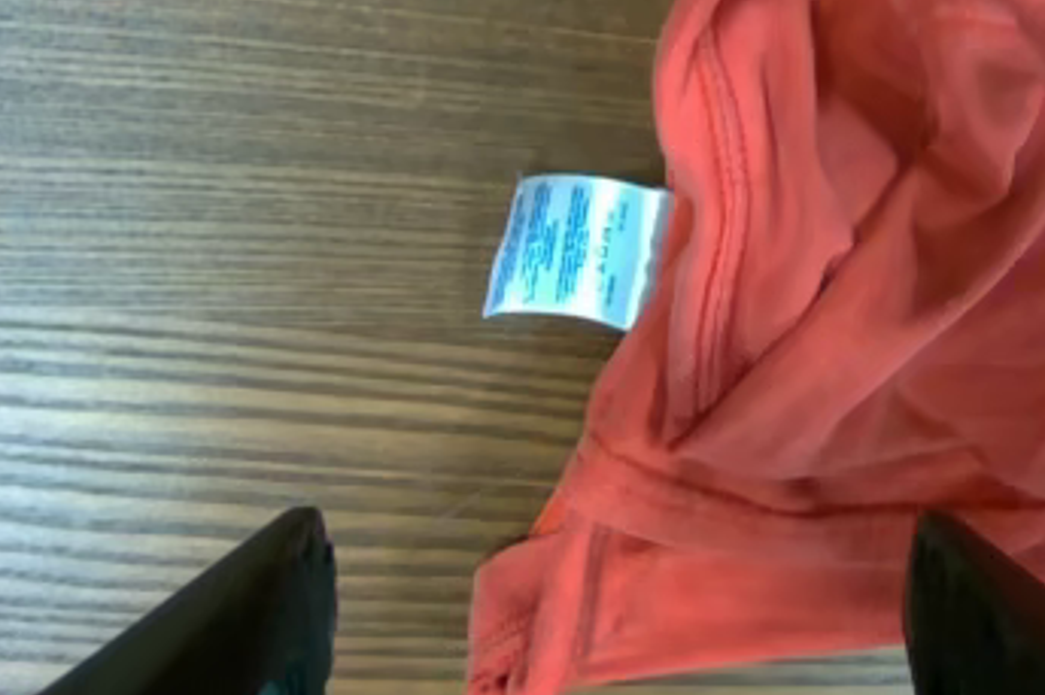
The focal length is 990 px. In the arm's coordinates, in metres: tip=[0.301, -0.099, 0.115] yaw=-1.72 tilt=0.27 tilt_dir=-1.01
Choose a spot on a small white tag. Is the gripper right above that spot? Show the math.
Small white tag: at (587, 220)
Where the gripper would land: (502, 202)
Gap right in the image ≈ 0.019 m
Gap up in the image ≈ -0.004 m
Image right, in the arm's axes = (cos(yaw), sin(yaw)) = (cos(-1.72), sin(-1.72)) = (-0.149, -0.989)
Image up, in the arm's axes = (-sin(yaw), cos(yaw)) = (0.989, -0.149)
Move = gap right × image right + gap up × image up = 0.019 × (-0.149, -0.989) + (-0.004) × (0.989, -0.149) = (-0.007, -0.018) m
Target = tip + move = (0.301, -0.099) + (-0.007, -0.018) = (0.294, -0.117) m
Length of the move = √((-0.007)² + (-0.018)²) = 0.019 m
Lined up (within 0.02 m)? 0.019 < 0.02, so yes
